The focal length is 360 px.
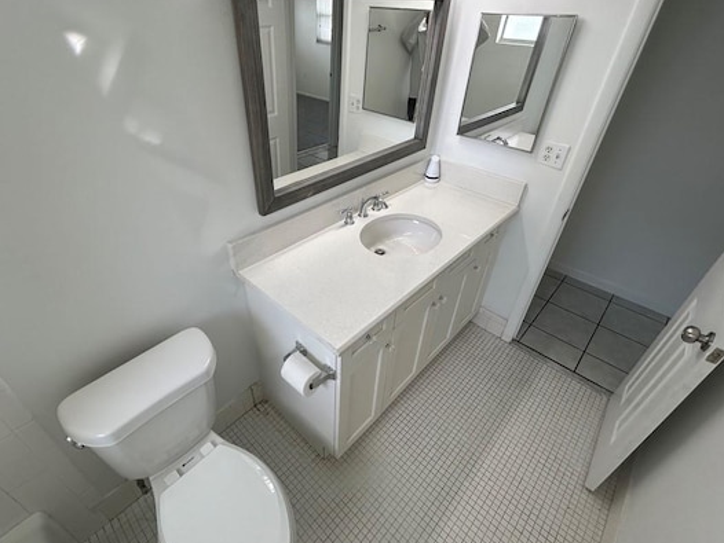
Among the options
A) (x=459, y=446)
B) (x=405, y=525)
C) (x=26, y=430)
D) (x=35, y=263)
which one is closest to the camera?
(x=35, y=263)

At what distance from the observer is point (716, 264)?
1.38 meters

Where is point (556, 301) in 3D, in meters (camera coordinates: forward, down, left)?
(2.57, 0.20, -1.34)

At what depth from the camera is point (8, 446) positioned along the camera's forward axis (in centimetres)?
98

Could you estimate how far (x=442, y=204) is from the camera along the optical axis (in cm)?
182

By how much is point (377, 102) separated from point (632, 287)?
2.21 metres

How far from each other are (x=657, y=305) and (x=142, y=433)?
3033 millimetres

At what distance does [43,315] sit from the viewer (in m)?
0.90

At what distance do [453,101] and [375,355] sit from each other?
1.31 m

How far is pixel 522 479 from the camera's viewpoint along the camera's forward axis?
164 centimetres

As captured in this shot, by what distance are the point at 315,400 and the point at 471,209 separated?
1.15m

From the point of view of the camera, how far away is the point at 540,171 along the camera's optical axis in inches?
68.0

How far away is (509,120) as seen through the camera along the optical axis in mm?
1710

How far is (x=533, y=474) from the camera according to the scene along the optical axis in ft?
5.45

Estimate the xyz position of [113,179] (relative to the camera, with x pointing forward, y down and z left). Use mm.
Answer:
(881, -241, 648)

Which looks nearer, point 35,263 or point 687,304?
point 35,263

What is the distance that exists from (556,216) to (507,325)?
29.6 inches

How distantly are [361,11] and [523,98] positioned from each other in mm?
835

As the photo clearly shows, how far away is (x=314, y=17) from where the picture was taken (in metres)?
1.15

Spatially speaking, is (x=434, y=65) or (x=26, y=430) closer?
(x=26, y=430)

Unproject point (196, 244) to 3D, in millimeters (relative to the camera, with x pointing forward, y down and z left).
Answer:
(1151, -94, 553)

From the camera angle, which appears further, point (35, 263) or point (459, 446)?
point (459, 446)

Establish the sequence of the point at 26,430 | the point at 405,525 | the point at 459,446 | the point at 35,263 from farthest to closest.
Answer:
the point at 459,446 → the point at 405,525 → the point at 26,430 → the point at 35,263
